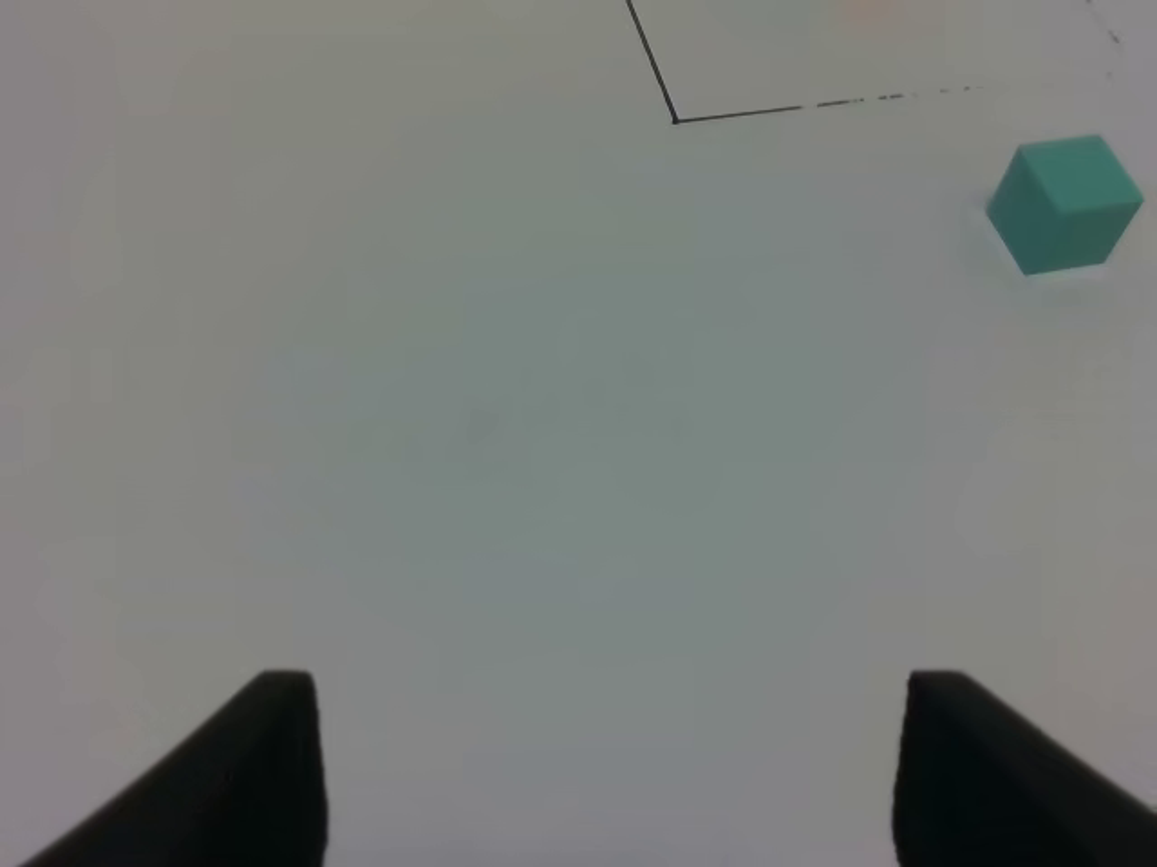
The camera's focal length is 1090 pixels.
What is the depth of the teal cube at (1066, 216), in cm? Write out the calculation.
Physical size ≈ 5.6 cm
Edge pixels: (1054, 141), (1074, 267)
Size in the image = √((1074 - 1054)² + (267 - 141)²) = 128 px
Depth = focal length · physical size / size in the image = 1090 · 5.6 / 128 = 47.7 cm
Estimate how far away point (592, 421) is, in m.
0.428
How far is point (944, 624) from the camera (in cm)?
38.6
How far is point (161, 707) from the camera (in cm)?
35.0
